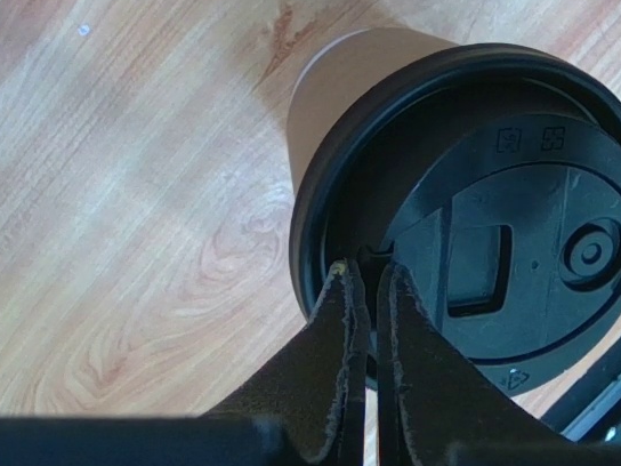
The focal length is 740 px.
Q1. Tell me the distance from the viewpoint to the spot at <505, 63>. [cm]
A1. 15.3 cm

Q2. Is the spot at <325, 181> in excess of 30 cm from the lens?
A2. No

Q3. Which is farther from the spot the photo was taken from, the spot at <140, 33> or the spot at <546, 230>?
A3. The spot at <140, 33>

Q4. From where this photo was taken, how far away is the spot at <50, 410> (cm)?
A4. 28.3 cm

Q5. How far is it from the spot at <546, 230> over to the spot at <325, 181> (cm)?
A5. 4.9 cm

